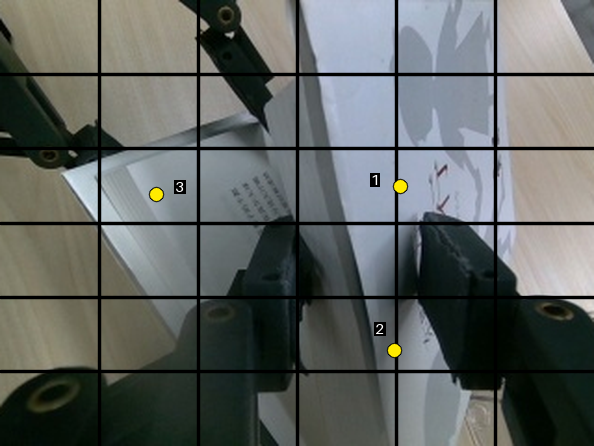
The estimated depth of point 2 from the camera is 9.4cm.
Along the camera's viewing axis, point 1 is 9.4cm out.
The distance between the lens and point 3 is 13.4cm.
